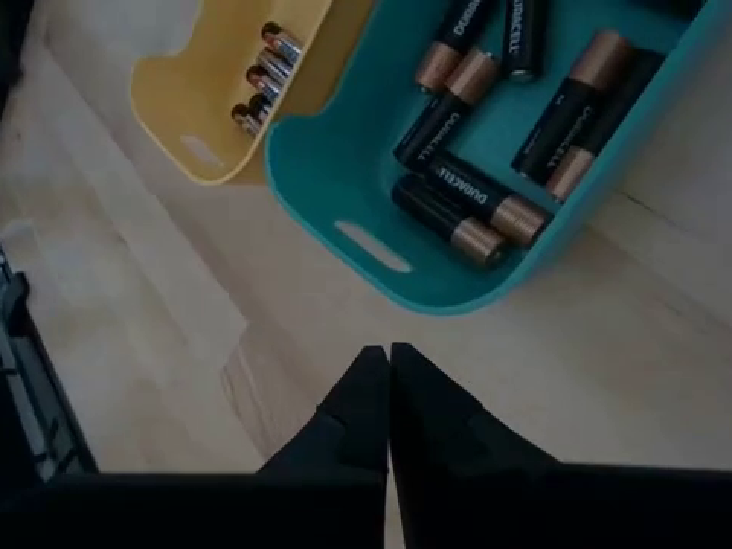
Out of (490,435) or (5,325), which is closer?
(490,435)

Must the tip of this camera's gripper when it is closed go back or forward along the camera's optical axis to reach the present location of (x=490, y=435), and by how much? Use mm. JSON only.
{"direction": "back", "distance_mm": 43}

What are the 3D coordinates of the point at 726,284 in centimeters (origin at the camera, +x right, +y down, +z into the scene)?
(10.4, 0.3, 15.1)

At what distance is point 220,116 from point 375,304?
0.136 m

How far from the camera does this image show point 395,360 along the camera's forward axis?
0.313 ft

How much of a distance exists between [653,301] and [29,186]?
49.5 cm

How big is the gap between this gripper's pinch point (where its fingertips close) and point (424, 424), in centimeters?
4.0

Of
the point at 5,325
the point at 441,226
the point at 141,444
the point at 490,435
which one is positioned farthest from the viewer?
the point at 5,325

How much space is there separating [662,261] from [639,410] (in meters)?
0.048

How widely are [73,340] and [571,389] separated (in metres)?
0.367

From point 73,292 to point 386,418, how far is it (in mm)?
390

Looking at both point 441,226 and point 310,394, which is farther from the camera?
point 310,394

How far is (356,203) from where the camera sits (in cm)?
19.4

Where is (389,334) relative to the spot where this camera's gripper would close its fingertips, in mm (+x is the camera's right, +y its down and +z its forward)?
(7, 7, 106)

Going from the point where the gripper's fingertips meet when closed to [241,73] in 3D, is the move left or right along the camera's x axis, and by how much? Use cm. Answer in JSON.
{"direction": "left", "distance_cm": 7.1}

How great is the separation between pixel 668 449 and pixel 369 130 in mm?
153

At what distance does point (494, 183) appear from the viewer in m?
0.181

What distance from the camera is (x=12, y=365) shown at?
251.6cm

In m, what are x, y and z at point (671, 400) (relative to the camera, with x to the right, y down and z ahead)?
(0.093, 0.039, 0.158)

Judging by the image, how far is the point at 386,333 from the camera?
0.216 metres

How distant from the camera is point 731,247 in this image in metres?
0.151

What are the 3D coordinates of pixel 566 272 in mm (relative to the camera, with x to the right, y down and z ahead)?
(69, -1, 176)

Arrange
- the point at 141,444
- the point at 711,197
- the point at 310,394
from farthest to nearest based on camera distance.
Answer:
1. the point at 141,444
2. the point at 310,394
3. the point at 711,197

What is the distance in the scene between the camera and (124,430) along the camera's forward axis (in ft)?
1.101

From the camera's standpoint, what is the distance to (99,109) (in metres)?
0.365

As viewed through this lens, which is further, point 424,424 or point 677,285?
point 677,285

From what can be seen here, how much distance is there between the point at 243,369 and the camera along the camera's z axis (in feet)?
0.877
